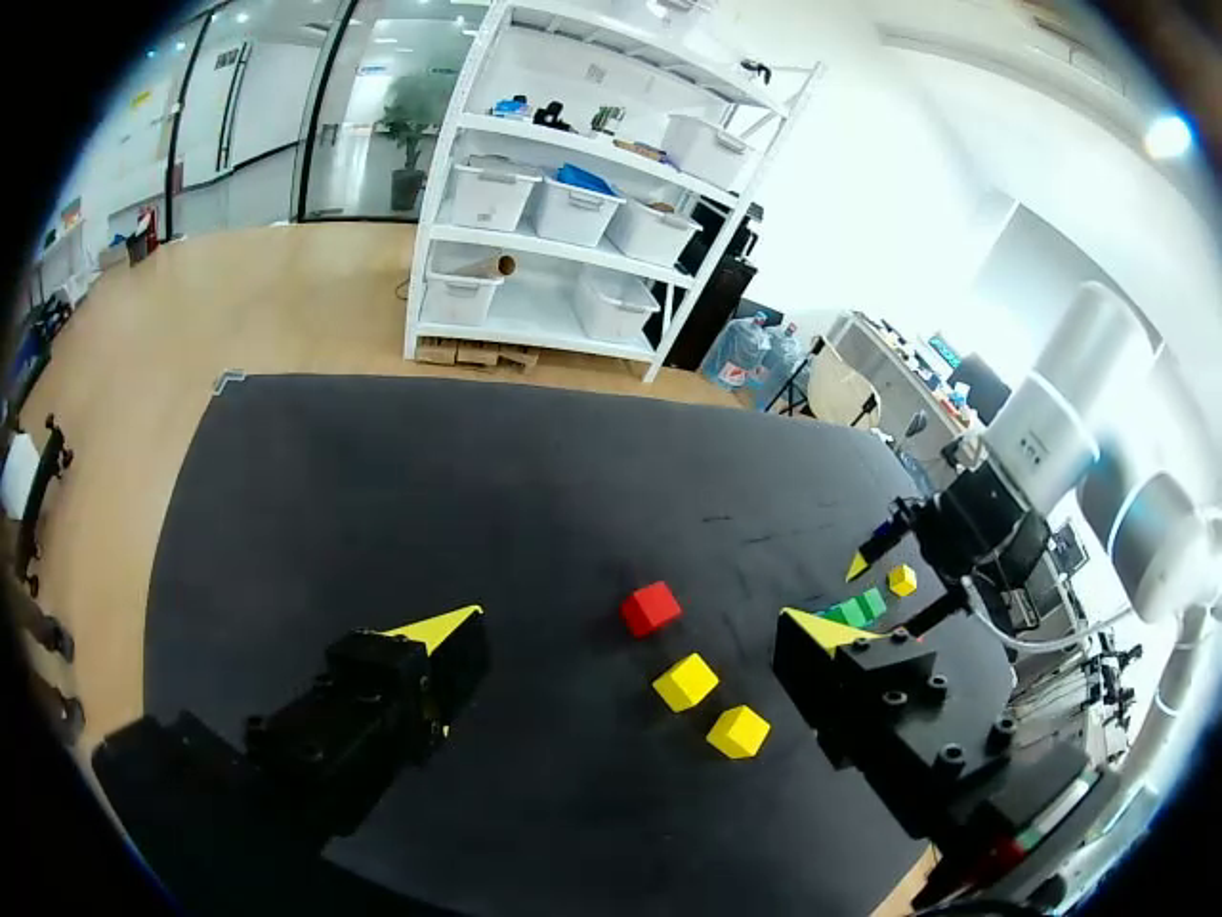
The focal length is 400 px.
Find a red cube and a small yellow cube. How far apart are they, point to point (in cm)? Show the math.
Red cube: pixel (652, 606), depth ≈ 28.0 cm
Small yellow cube: pixel (739, 730), depth ≈ 23.5 cm
Offset in the image plane ≈ 10.7 cm
Depth offset = 28.0 - 23.5 = 4.5 cm
Straight-line distance = sqrt(offset in the image plane^2 + depth offset^2) = sqrt(10.7^2 + 4.5^2) = 11.6 cm
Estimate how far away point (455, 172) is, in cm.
91.7
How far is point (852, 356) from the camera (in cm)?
264.9
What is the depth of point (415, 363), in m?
1.379
